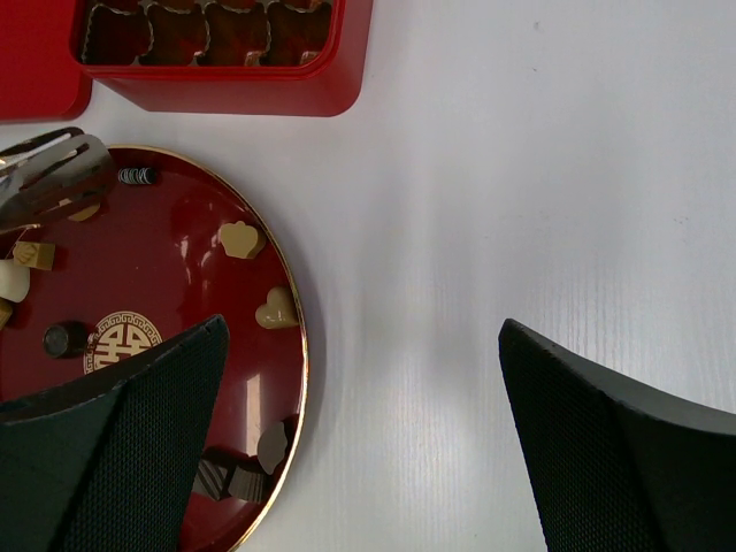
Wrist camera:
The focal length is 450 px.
On screen, is the lid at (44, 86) positioned down or up compared with the gold emblem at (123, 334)?
up
Taking the red plate at (150, 259) as the starting point, is the lid up or down in the frame?
up
What sideways direction in this view does the gold emblem need to be moved for it to be in line with the gripper?
right
Should the gripper translate right or left in the image frame to increase separation from the lid?
right
